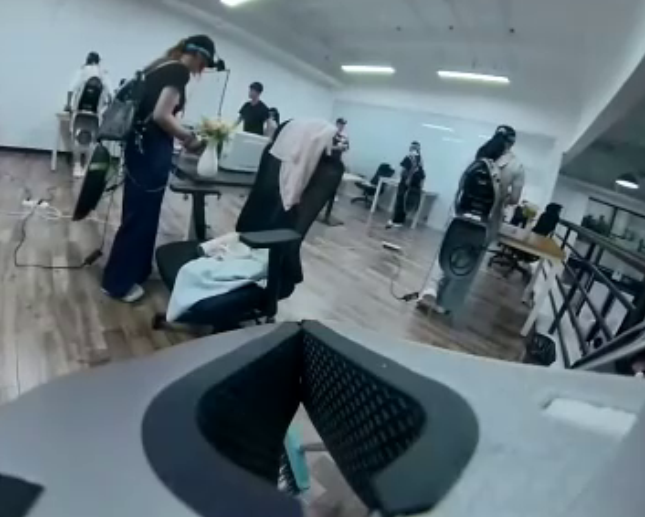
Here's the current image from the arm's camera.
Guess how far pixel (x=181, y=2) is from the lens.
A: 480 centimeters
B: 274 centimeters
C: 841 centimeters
B
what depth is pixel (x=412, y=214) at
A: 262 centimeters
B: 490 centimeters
B
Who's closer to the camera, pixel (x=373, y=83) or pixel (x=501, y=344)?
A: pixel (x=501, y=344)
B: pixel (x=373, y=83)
A
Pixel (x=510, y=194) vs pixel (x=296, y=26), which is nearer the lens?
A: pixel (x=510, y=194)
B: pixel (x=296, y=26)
A
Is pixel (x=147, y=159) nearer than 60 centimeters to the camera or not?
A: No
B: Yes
A
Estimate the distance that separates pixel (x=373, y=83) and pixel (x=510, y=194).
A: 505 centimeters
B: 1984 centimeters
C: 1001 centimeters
A
